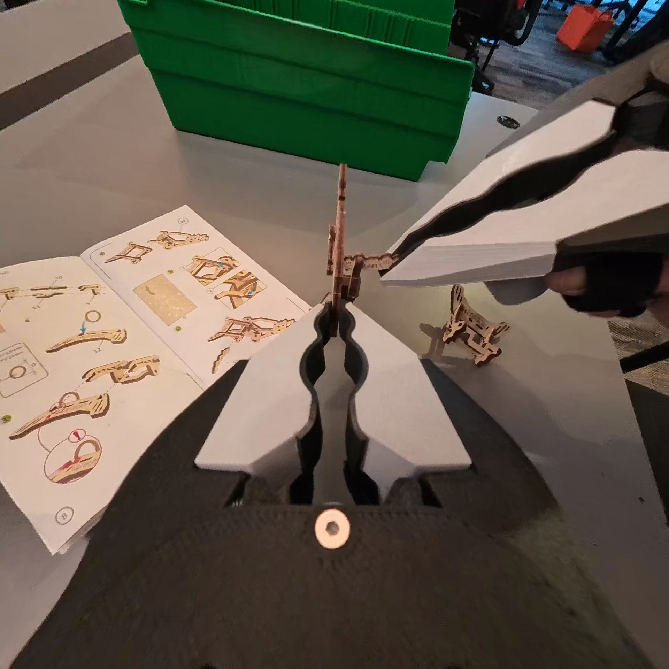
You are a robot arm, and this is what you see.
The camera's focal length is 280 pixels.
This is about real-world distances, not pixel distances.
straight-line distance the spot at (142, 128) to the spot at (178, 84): 6.5cm
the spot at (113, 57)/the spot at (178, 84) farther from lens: The spot at (113, 57)
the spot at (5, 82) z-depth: 29.3cm
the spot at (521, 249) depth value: 9.6cm
